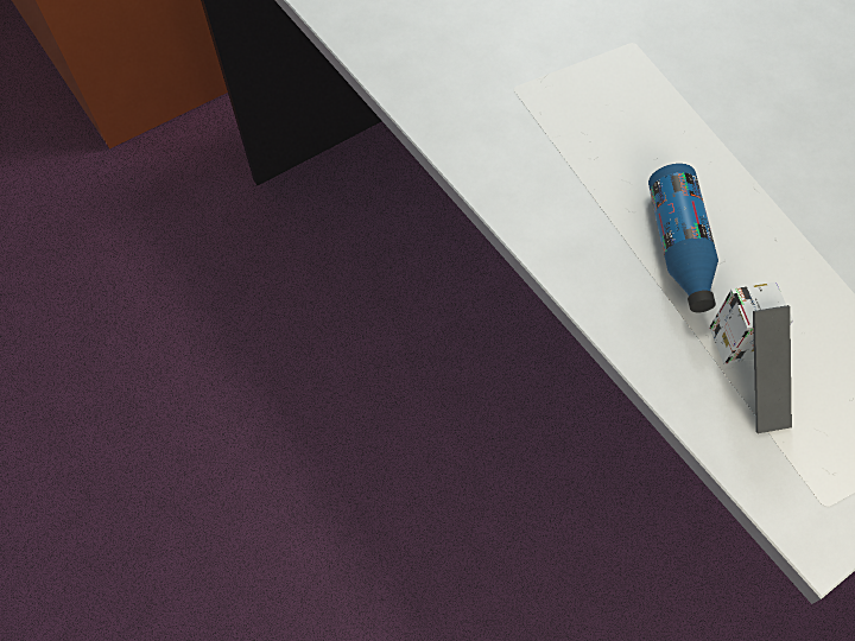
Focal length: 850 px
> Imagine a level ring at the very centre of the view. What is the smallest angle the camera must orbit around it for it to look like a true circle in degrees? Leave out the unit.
30
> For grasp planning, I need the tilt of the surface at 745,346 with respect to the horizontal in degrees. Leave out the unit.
90
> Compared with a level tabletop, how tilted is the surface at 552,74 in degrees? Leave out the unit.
2
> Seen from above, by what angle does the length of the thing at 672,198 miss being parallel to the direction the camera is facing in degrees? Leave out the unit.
2
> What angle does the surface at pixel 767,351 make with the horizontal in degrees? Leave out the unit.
45
